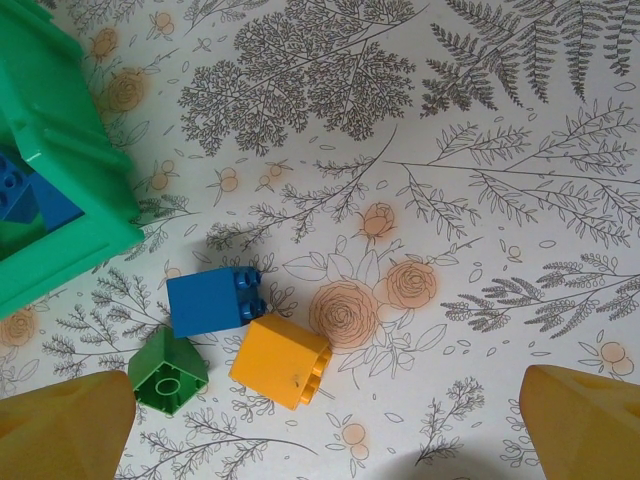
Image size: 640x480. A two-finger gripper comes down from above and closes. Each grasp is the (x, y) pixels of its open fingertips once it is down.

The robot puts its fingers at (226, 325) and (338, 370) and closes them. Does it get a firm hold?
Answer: No

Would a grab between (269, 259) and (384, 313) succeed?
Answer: No

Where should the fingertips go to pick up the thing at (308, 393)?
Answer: [[226, 373], [285, 275]]

